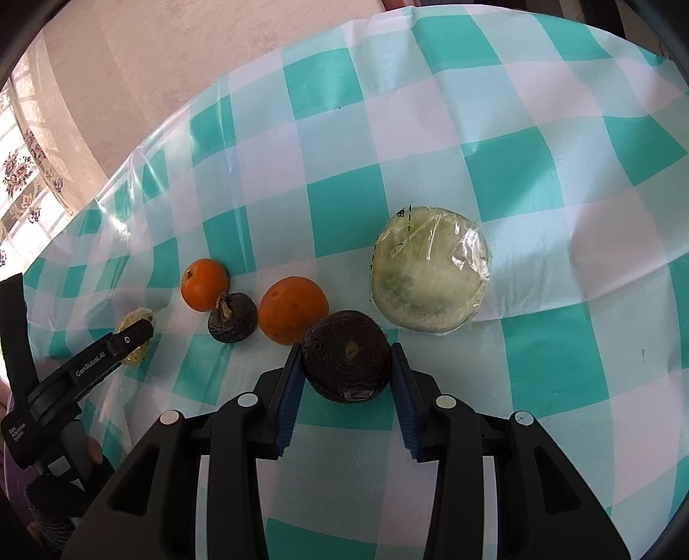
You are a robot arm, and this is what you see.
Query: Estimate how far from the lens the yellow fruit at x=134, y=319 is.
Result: 19.0 centimeters
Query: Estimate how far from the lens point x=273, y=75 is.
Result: 16.6 centimeters
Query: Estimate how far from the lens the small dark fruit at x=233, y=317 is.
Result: 16.7 centimeters
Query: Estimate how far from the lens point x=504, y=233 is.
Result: 13.0 centimeters
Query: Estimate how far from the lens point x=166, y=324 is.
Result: 22.7 centimeters
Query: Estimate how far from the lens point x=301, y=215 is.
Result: 19.0 centimeters
